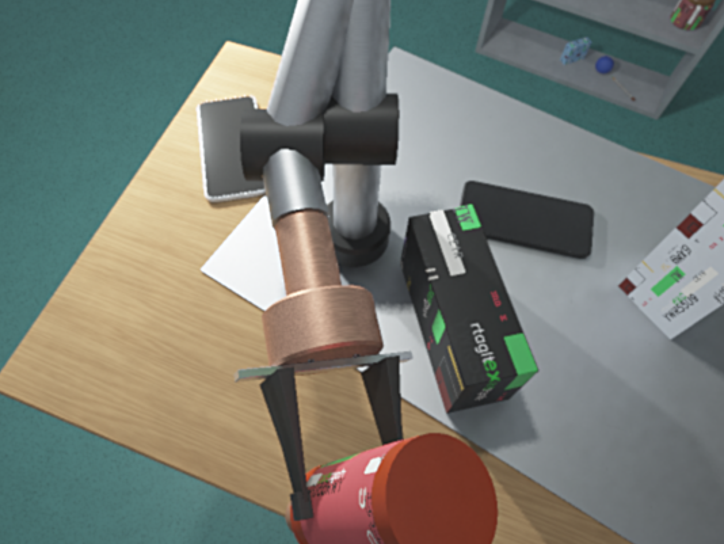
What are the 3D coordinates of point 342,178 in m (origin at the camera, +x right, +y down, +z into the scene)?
(-0.018, -0.082, 0.486)

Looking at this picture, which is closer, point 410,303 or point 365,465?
point 365,465

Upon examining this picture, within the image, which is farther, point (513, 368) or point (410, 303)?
point (410, 303)

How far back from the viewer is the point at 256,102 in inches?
27.72

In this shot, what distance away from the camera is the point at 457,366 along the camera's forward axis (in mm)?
455

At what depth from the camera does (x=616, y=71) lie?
1.968 metres

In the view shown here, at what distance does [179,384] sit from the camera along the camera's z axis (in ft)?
1.752

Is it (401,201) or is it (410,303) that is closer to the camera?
(410,303)

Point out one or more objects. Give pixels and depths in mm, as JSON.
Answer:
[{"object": "phone", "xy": [224, 149], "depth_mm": 657}, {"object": "box", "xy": [464, 311], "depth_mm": 475}, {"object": "bottle", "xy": [401, 508], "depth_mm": 261}]

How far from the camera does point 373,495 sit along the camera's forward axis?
27.0 centimetres

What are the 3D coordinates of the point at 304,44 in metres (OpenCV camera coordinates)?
(-0.042, -0.166, 0.399)

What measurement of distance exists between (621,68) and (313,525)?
207.7 cm

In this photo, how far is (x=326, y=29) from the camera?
15.52 inches

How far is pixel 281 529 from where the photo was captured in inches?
50.57

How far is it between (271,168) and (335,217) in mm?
148

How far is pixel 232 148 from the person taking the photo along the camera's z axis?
658 millimetres

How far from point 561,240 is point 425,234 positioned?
18.7 cm

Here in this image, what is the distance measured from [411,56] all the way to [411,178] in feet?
0.666
